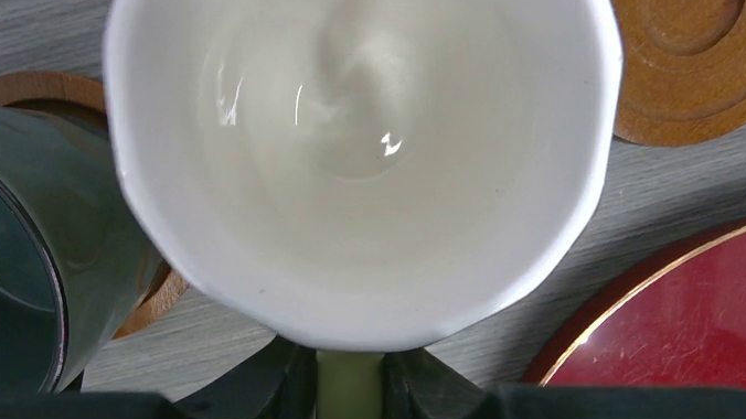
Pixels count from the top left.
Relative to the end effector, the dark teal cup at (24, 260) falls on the left.
